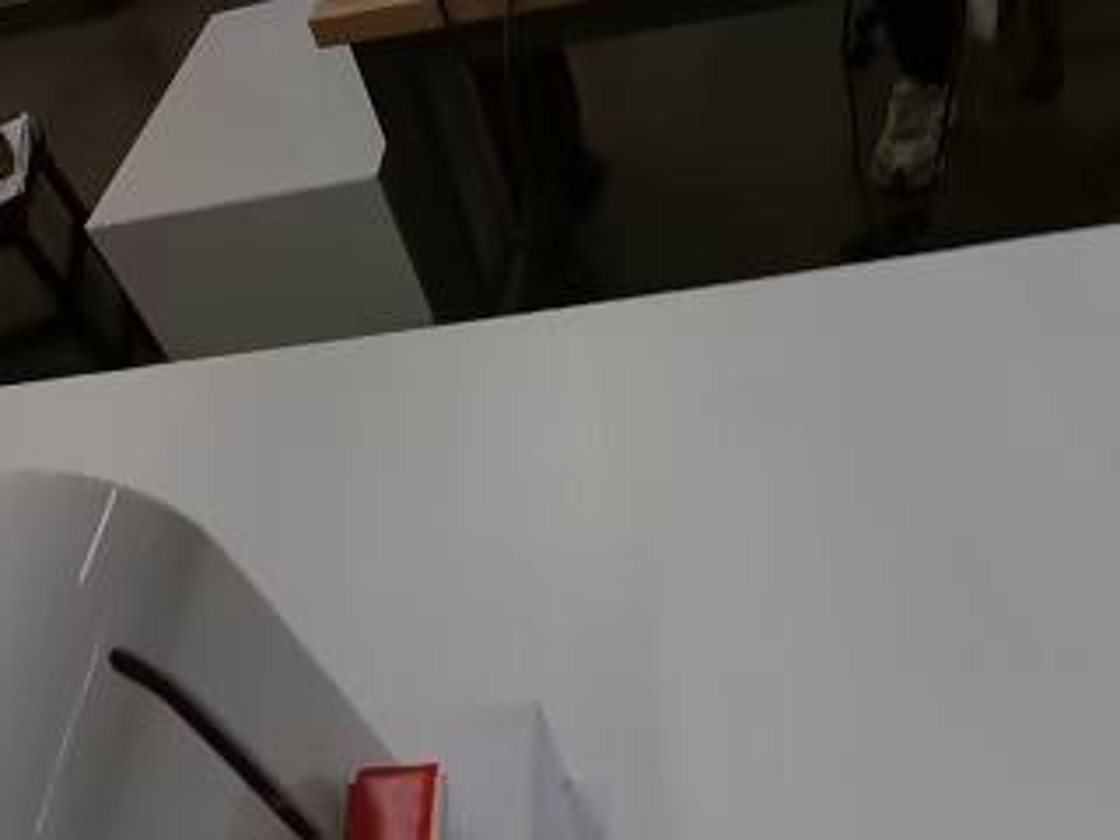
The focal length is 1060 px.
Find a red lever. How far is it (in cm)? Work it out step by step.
Location: (393, 803)
Edge pixels: (348, 801), (439, 801)
Size in the image = 439 − 348 = 91 px
True size ≈ 2.1 cm
Distance from the camera = focal length × true size / size in the image = 1060 × 2.1 / 91 = 24.5 cm
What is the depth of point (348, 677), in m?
0.43
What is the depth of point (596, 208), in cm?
200.2
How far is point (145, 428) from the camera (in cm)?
56.4
